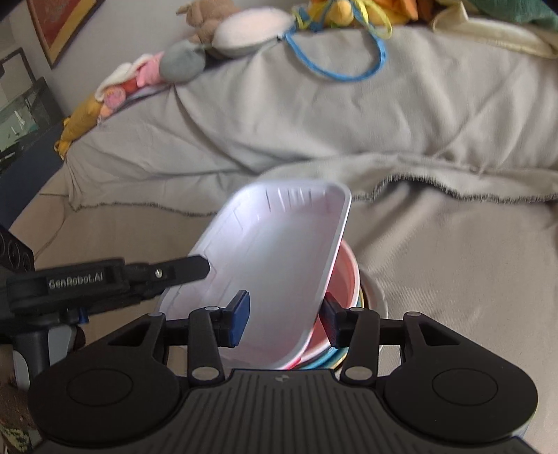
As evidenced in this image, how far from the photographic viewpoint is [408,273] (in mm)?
315

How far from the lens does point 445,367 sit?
2.05 inches

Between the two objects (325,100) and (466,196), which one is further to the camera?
(325,100)

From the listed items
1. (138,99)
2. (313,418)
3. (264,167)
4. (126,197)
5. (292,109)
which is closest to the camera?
(313,418)

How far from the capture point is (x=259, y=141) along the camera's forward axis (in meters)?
0.530

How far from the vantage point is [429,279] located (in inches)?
11.78

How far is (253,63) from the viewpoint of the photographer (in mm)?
435

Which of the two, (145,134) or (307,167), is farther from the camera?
(145,134)

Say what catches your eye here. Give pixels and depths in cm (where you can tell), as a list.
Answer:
- grey blanket [401, 115]: 40.4 cm
- blue cord [349, 78]

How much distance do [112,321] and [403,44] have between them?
2.446 feet

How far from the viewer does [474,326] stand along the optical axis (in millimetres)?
234

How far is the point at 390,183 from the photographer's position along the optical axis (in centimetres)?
43.4

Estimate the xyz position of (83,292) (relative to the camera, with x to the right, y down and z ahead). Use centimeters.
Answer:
(-11.2, 3.2, 11.2)

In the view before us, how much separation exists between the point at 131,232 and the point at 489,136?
0.856 metres

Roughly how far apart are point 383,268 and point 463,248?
12.8 cm

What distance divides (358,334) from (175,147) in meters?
0.735

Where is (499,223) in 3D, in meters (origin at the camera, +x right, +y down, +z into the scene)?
(0.345, -0.019, 0.307)

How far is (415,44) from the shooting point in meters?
0.306
